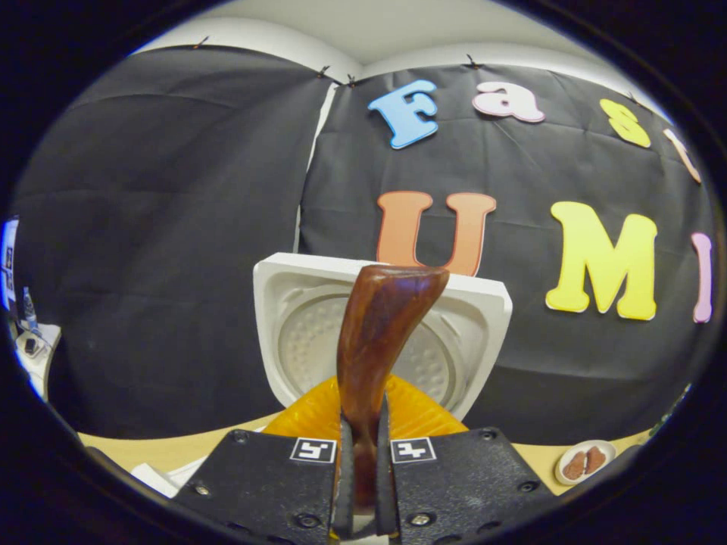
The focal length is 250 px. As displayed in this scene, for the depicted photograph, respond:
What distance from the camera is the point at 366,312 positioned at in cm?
7.7

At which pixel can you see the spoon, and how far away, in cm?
(378, 333), 7.7 cm

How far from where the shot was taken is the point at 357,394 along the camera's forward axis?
3.34 inches

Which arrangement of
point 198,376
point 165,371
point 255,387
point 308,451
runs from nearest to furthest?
point 308,451, point 165,371, point 198,376, point 255,387

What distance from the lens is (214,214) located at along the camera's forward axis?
0.646 m

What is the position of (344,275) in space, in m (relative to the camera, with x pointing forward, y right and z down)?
(0.182, -0.014, 0.003)

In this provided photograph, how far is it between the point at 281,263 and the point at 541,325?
0.555 meters

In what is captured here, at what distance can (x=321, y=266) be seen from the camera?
19.3 cm

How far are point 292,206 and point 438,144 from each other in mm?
567

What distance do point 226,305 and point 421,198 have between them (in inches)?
27.87

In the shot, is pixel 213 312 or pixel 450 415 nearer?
pixel 450 415

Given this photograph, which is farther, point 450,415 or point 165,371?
point 165,371

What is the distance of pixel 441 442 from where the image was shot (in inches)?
2.43

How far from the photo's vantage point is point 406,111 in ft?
2.231

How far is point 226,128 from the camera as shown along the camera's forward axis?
24.46 inches

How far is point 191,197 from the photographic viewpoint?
2.030ft

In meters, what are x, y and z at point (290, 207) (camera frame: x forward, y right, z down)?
(0.842, -0.268, -0.271)

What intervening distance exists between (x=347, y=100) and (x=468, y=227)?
2.732 ft
